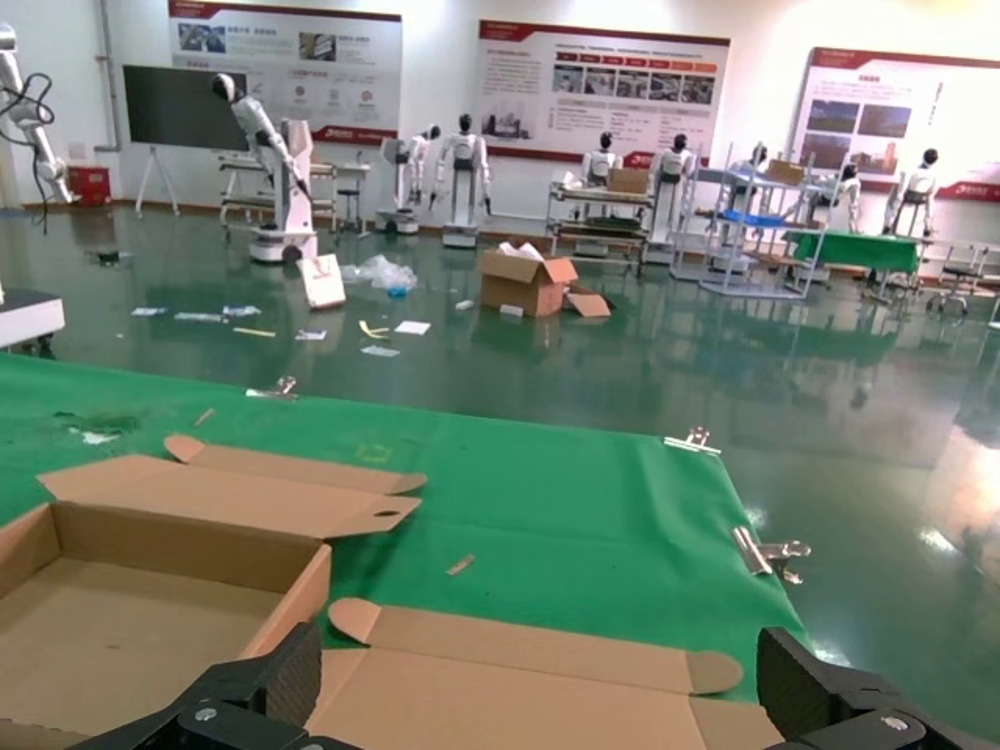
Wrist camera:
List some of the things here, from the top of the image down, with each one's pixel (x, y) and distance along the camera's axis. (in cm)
wall poster board: [339, 72]; 599.8 cm
wall poster board: [546, 91]; 599.9 cm
black display screen: [166, 107]; 604.4 cm
wall poster board: [880, 113]; 569.0 cm
white humanoid robot: [464, 150]; 592.6 cm
white humanoid robot: [285, 157]; 474.5 cm
white humanoid robot: [408, 160]; 603.6 cm
white humanoid robot: [597, 164]; 597.5 cm
white humanoid robot: [671, 171]; 586.4 cm
red box: [92, 188]; 630.0 cm
white humanoid robot: [919, 188]; 563.4 cm
green tablecloth: [838, 247]; 516.7 cm
clear plastic bag: [380, 272]; 500.8 cm
open cardboard box: [533, 286]; 449.2 cm
white humanoid robot: [25, 316]; 275.7 cm
metal binder clip: [697, 438]; 89.7 cm
green tablecloth: [605, 533]; 63.5 cm
metal binder clip: [758, 558]; 61.1 cm
open cardboard box: [142, 574]; 50.5 cm
open cardboard box: [424, 678]; 42.9 cm

